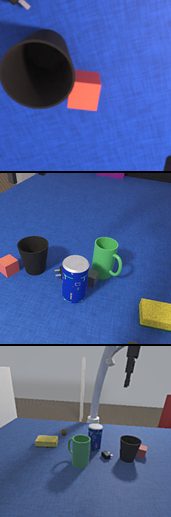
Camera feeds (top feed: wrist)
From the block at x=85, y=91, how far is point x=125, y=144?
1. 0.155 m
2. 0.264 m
1
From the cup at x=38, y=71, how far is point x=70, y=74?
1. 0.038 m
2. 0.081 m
2
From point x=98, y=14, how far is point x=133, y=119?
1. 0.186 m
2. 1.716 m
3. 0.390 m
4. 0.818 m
1
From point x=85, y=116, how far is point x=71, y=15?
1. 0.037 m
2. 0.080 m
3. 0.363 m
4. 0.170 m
4
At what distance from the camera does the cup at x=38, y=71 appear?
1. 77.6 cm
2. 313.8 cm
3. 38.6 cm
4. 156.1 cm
3
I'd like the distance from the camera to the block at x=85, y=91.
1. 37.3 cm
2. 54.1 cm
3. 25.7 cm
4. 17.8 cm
1
